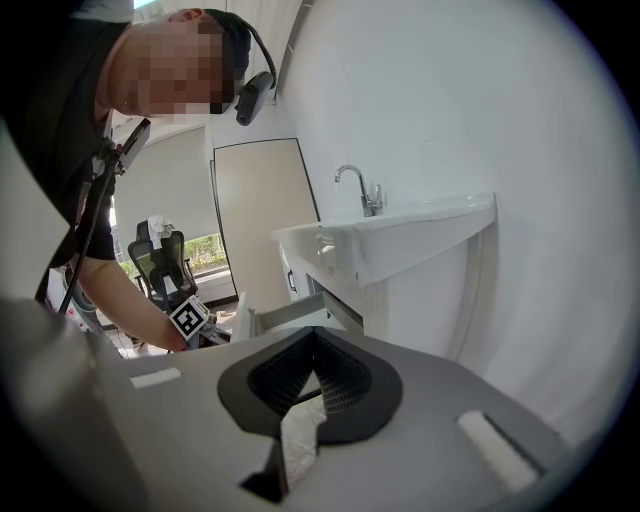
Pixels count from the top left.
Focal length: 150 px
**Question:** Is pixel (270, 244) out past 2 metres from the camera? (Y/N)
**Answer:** N.

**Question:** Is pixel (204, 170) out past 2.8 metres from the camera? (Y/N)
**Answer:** N.

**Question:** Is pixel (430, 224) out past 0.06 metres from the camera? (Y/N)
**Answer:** Y.

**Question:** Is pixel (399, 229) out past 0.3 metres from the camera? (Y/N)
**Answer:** N.

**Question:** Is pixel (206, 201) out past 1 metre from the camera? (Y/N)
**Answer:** Y.

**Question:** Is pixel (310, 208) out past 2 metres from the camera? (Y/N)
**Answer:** N.

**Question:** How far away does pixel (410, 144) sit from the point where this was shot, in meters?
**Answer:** 0.44 metres.

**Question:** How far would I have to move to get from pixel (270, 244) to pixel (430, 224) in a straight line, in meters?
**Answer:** 1.28 metres.

